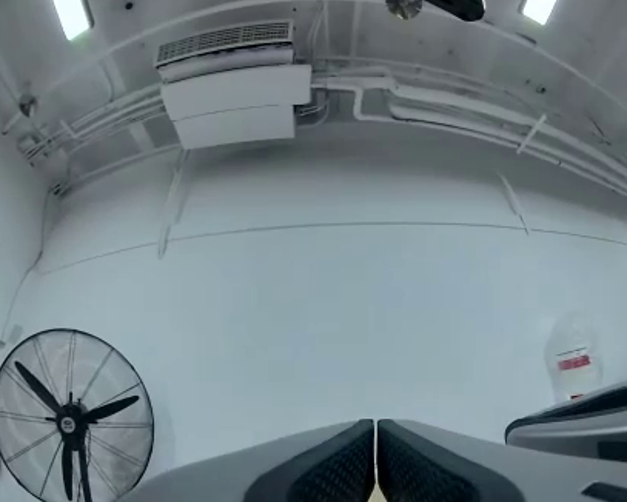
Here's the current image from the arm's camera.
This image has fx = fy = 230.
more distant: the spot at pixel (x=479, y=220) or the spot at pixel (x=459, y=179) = the spot at pixel (x=459, y=179)
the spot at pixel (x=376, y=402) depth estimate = 0.84 m
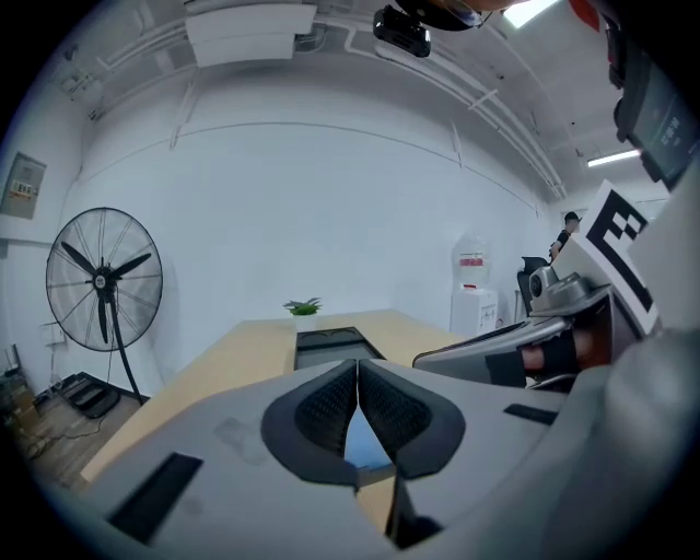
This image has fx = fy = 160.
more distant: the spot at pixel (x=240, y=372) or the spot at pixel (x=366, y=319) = the spot at pixel (x=366, y=319)
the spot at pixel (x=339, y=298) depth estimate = 1.04 m
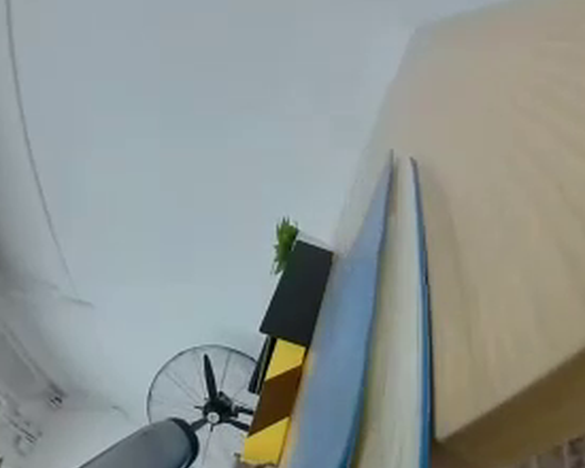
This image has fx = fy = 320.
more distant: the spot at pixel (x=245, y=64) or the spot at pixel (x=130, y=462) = the spot at pixel (x=245, y=64)
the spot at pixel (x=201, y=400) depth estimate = 1.55 m
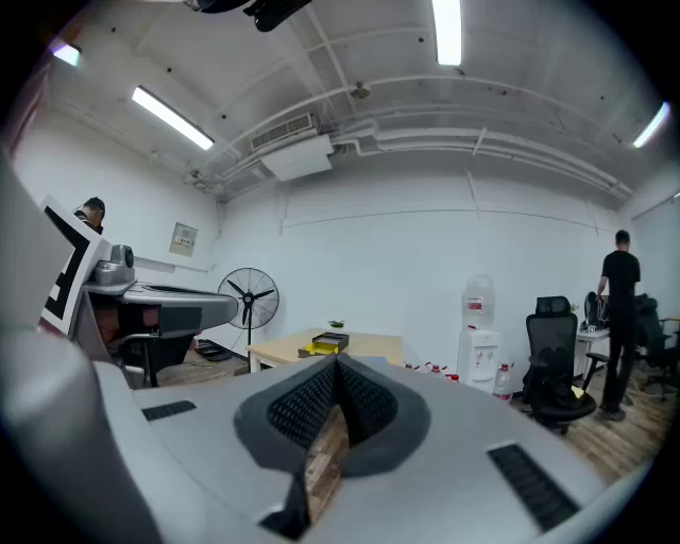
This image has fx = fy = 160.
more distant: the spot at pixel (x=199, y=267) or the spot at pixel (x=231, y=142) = the spot at pixel (x=199, y=267)
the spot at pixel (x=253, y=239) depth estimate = 2.42 m
